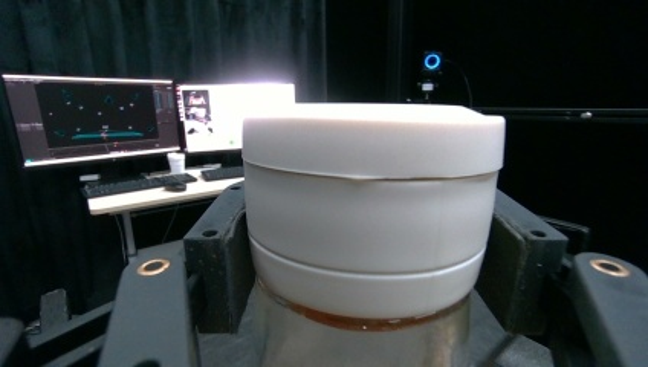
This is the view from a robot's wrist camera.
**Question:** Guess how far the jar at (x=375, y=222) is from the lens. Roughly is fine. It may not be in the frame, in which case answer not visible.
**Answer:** The distance between the lens and the jar at (x=375, y=222) is 6 centimeters.

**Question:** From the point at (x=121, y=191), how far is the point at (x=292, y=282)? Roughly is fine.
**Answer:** The point at (x=121, y=191) and the point at (x=292, y=282) sit about 147 centimeters from each other.

